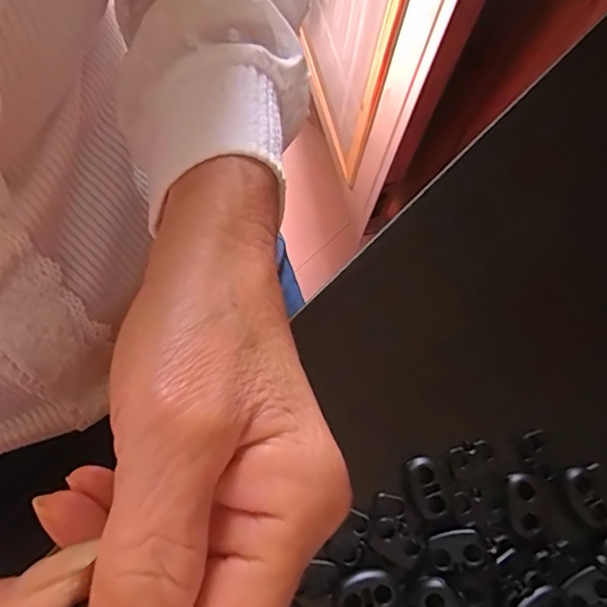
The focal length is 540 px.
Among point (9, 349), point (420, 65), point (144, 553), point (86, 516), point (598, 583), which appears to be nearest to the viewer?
point (144, 553)

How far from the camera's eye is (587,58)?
1.075 ft

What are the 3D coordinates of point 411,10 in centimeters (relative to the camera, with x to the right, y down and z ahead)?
(9.9, -26.8, 49.3)

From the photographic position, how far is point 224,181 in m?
0.165

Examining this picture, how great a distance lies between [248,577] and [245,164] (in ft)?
0.380

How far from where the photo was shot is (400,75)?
0.556 meters

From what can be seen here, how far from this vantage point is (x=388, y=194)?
2.694ft

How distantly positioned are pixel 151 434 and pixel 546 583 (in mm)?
145

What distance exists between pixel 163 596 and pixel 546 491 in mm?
140

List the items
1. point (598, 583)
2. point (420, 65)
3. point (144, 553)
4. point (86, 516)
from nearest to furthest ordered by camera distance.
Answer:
point (144, 553) < point (86, 516) < point (598, 583) < point (420, 65)

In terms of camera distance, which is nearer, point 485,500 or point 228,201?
point 228,201

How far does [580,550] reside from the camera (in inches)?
7.29

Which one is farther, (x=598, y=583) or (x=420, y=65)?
(x=420, y=65)

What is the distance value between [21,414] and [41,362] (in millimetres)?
43

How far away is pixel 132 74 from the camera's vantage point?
0.208m

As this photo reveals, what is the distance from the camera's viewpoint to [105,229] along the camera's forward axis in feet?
0.918

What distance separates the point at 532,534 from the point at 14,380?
246 mm

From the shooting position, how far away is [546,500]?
18.9 centimetres

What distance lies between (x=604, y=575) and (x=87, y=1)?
1.002ft

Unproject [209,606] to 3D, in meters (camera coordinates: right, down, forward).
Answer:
(-0.021, 0.068, 0.120)

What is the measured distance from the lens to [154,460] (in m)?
0.112

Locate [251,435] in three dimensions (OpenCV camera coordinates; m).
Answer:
(-0.012, 0.031, 0.125)

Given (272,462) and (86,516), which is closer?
(272,462)
